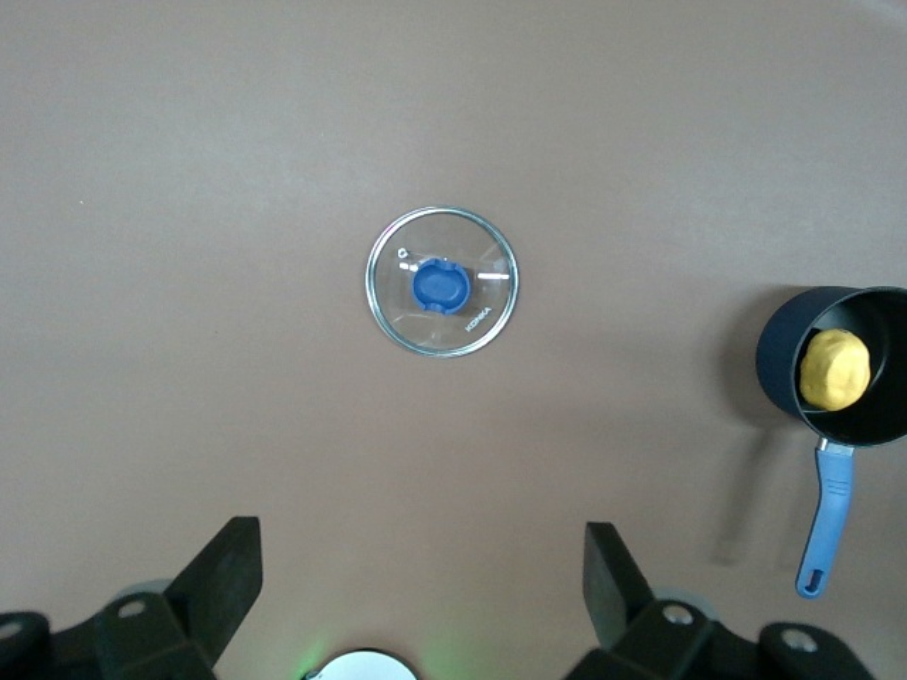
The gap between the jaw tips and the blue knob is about 42.5 cm.
